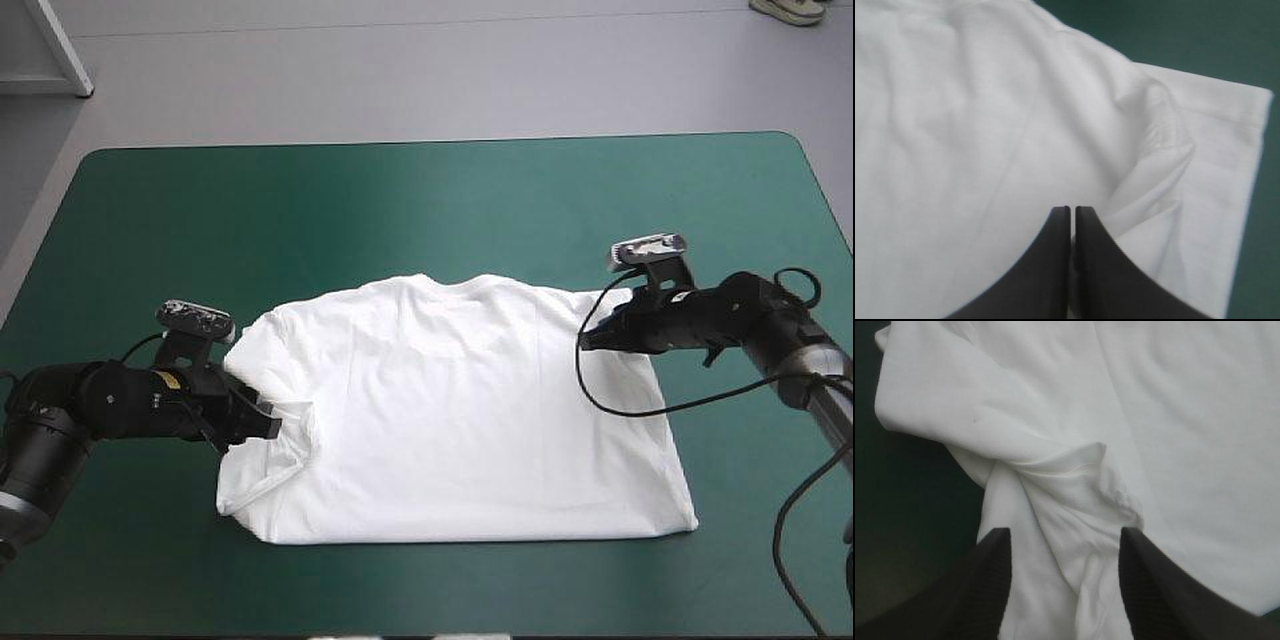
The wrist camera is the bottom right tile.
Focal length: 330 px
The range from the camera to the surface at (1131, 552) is 10.1 cm.
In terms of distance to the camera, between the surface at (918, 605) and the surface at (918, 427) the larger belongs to the surface at (918, 427).
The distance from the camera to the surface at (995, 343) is 23.6 cm.
